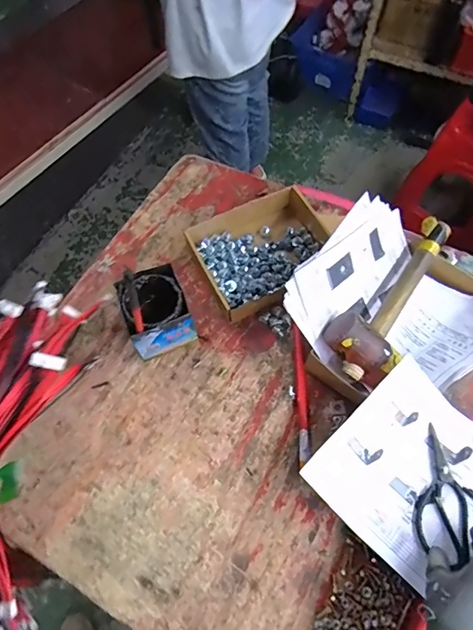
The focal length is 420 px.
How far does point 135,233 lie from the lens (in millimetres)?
774

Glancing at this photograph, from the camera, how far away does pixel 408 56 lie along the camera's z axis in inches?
60.06

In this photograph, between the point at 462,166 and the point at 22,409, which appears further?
the point at 462,166

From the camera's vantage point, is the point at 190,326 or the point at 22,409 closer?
the point at 22,409

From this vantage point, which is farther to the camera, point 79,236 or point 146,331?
point 79,236

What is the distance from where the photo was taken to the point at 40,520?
56.3 centimetres

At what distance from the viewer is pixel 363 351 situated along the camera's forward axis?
21.89 inches

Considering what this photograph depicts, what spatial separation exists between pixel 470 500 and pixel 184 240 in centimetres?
57.1

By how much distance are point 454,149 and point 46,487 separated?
1.366 metres

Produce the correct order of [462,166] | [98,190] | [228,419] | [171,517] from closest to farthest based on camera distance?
[171,517], [228,419], [462,166], [98,190]

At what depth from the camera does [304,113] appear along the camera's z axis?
187.5 cm

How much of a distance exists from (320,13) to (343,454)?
2062 mm

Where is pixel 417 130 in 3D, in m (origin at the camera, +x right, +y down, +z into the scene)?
(0.759, -0.772, 1.763)

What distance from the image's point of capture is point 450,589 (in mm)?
407

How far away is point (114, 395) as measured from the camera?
63.9cm

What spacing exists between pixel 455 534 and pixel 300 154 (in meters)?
1.594

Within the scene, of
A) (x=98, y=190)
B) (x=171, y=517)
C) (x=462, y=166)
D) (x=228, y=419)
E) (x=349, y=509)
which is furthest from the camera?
(x=98, y=190)

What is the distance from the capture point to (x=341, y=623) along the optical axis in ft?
1.658

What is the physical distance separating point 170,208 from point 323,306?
373mm

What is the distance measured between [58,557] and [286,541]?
0.298 m

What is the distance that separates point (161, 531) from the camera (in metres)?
0.558

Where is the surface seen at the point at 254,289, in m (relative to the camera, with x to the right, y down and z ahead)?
(0.029, -0.043, 0.697)

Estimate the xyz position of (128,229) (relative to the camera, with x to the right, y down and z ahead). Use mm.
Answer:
(-199, -156, 773)
